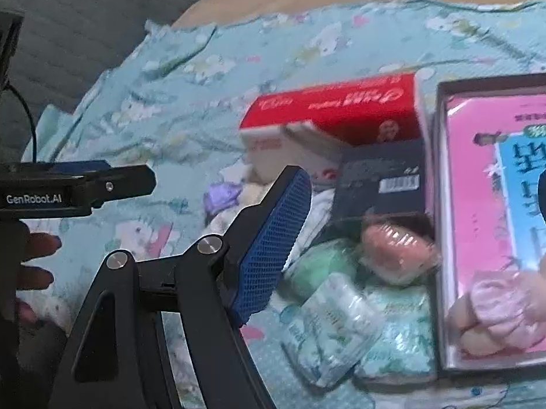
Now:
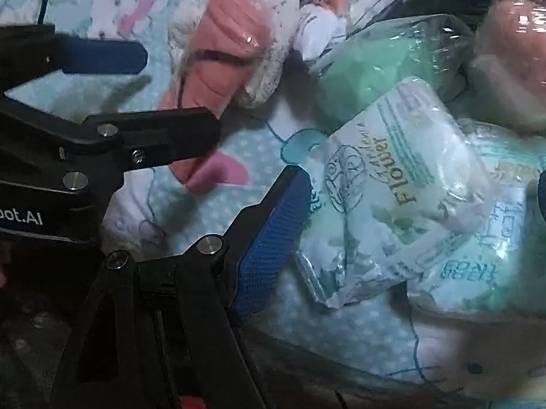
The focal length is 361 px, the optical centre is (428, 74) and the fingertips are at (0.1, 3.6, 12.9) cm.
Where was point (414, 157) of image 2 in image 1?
[338, 309]
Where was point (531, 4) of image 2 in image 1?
[380, 228]
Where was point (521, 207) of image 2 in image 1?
[400, 323]
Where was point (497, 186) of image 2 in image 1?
[384, 315]
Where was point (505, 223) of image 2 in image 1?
[392, 332]
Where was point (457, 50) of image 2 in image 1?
[353, 255]
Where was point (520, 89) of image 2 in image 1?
[384, 270]
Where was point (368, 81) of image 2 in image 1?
[315, 276]
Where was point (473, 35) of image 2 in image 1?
[358, 247]
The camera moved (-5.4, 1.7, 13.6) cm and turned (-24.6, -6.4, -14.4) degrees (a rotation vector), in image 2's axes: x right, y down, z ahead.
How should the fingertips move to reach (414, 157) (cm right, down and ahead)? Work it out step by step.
In image 1: (338, 309)
Lens distortion: too large to triangulate
Estimated depth ≈ 10.6 cm
Right of the camera = (x − centre x) × depth / focal length = (414 − 428) × 10.6 / 361 = -0.4 cm
Down from the camera = (y − centre y) × depth / focal length = (157 − 74) × 10.6 / 361 = 2.4 cm
From the fingertips = (right, down, depth) − fingertips = (-0.4, 2.4, 10.6) − (0.1, 3.6, 12.9) = (-0.5, -1.2, -2.3) cm
Would closing now pinch that exact spot? maybe
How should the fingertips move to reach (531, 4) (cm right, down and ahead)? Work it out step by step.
In image 1: (380, 228)
Lens distortion: too large to triangulate
Estimated depth ≈ 12.1 cm
Right of the camera ≈ 3.6 cm
Down from the camera ≈ -2.5 cm
From the fingertips = (right, down, depth) − fingertips = (3.6, -2.5, 12.1) − (0.1, 3.6, 12.9) = (3.5, -6.1, -0.8) cm
Would closing now pinch that exact spot? no
